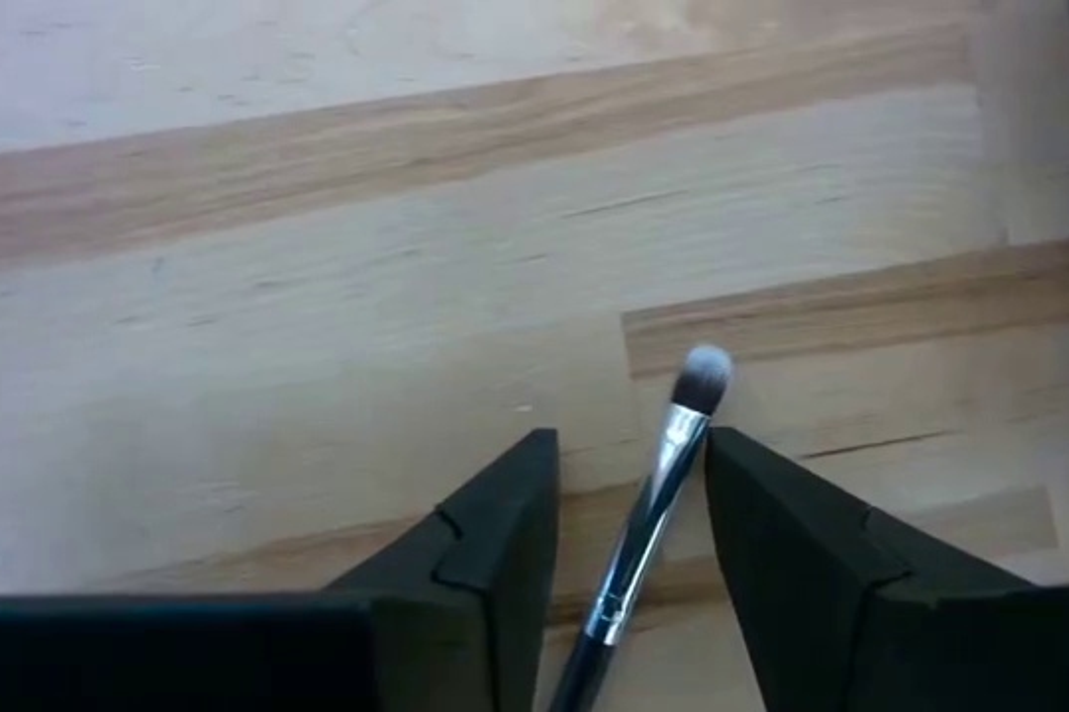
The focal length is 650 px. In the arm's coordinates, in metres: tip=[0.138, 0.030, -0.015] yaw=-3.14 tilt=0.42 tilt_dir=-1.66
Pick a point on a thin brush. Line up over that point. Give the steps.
Thin brush: pixel (652, 493)
Where the gripper would land: (643, 458)
Error right in the picture: about 0.002 m
Error up in the picture: about -0.006 m
Picture right, in the arm's axes = (cos(yaw), sin(yaw)) = (cos(-3.14), sin(-3.14)) = (-1.000, -0.002)
Picture up, in the arm's axes = (-sin(yaw), cos(yaw)) = (0.002, -1.000)
Move = error right * picture right + error up * picture up = 0.002 * (-1.000, -0.002) + (-0.006) * (0.002, -1.000) = (-0.002, 0.006) m
Goal = tip + move = (0.138, 0.030) + (-0.002, 0.006) = (0.136, 0.036) m
Length of the move = sqrt((-0.002)^2 + 0.006^2) = 0.006 m
Already lined up (within 0.02 m)? 0.006 < 0.02, so yes
